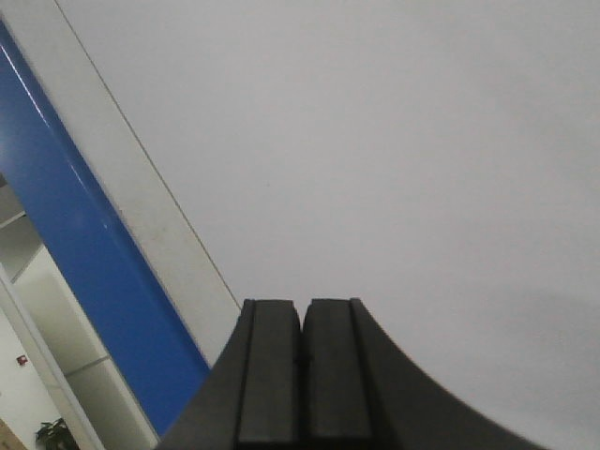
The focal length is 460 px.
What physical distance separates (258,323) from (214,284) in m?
0.20

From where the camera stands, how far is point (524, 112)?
19.6 centimetres

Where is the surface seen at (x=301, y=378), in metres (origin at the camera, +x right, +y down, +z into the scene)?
(0.000, 0.030, 0.081)

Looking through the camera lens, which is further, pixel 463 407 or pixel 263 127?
pixel 263 127

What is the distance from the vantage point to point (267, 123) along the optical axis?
0.875 feet

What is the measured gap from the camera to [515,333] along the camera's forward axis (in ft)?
0.72

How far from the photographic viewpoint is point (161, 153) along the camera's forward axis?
0.30 m

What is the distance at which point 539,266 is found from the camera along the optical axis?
207 mm

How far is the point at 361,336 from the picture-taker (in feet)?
0.30

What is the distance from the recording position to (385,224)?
24.2 cm

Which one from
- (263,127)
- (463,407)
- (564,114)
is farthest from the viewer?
(263,127)

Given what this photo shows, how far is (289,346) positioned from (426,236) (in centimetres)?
15.9

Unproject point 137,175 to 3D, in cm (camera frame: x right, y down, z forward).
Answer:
(-10.4, -2.2, 30.0)

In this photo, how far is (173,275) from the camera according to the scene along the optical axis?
0.944ft

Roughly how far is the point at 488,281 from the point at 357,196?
76 millimetres

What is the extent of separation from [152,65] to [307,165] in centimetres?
12.5

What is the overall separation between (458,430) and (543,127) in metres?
0.17

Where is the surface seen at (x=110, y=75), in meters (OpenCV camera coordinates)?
(-0.125, -0.089, 0.310)

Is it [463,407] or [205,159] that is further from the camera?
[205,159]

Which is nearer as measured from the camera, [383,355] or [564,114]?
[383,355]

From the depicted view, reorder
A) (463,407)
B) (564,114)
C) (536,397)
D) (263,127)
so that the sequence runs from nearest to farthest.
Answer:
(463,407) < (564,114) < (536,397) < (263,127)

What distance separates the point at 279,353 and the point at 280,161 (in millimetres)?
187

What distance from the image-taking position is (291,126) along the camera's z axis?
261mm
